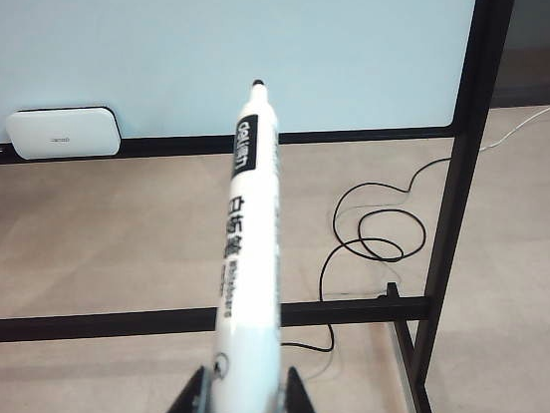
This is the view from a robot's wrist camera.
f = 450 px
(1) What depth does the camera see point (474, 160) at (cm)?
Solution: 60.0 centimeters
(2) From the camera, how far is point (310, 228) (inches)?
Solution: 59.2 inches
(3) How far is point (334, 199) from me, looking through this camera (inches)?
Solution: 64.1 inches
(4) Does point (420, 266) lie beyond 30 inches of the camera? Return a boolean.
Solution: true
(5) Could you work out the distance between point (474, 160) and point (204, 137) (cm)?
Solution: 36.0 centimeters
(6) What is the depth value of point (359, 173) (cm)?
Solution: 175.7 centimeters
